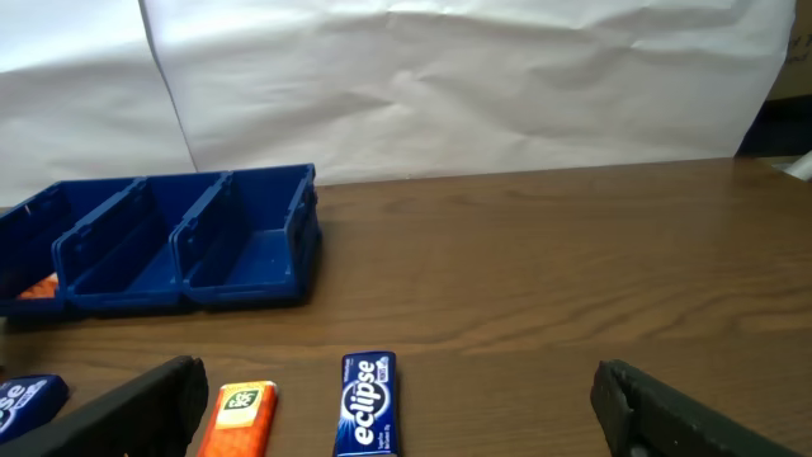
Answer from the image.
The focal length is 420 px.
how far do I still have to push forward to be even with the blue packet located at 32,394
Report lengths in mm.
Answer: 119
image from the wrist: is it up or down to get on the blue packet located at 32,394
Answer: down
Left/right offset of the blue packet located at 32,394 with respect to the end effector, in mm? Count right as positive.
Answer: -257
